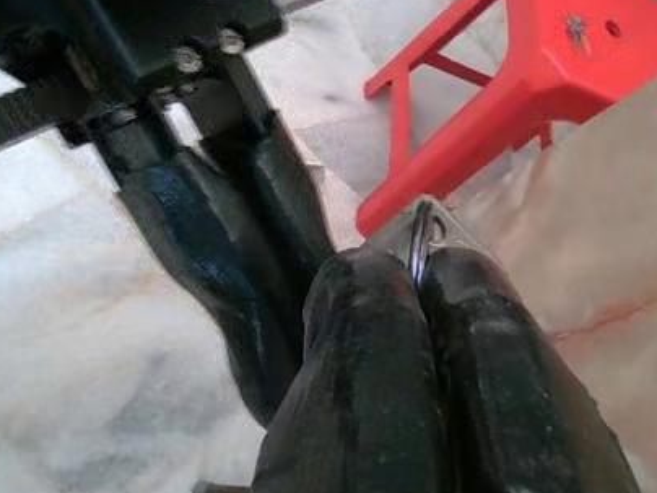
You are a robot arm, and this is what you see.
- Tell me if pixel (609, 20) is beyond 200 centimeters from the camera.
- no
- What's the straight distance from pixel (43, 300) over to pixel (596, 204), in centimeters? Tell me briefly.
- The estimated distance from pixel (596, 204) to pixel (43, 300) is 69 centimeters.
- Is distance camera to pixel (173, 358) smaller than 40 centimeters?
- no
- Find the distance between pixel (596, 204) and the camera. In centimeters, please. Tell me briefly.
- Relative to the camera, pixel (596, 204) sits at a depth of 39 centimeters.
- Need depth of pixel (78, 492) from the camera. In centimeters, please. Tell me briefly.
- Pixel (78, 492) appears at a camera distance of 79 centimeters.
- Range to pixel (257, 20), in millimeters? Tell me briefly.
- Pixel (257, 20) sits 135 millimeters from the camera.
